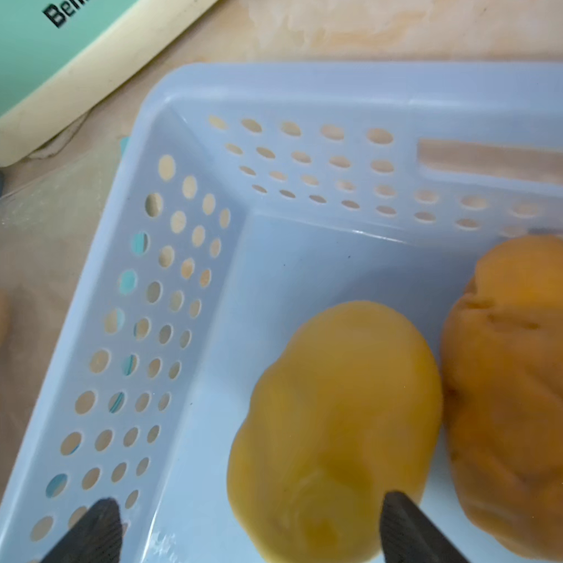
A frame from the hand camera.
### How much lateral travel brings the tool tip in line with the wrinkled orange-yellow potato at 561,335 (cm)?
Right by 8.1 cm

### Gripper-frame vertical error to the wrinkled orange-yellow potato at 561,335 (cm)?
Up by 3.7 cm

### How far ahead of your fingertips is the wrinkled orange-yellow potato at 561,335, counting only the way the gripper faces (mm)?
Approx. 23 mm

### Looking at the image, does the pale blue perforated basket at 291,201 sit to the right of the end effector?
Yes

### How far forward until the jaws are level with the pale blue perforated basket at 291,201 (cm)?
Approx. 11.2 cm

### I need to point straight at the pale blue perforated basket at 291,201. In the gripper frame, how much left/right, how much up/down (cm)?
Right by 1.7 cm / up by 5.1 cm

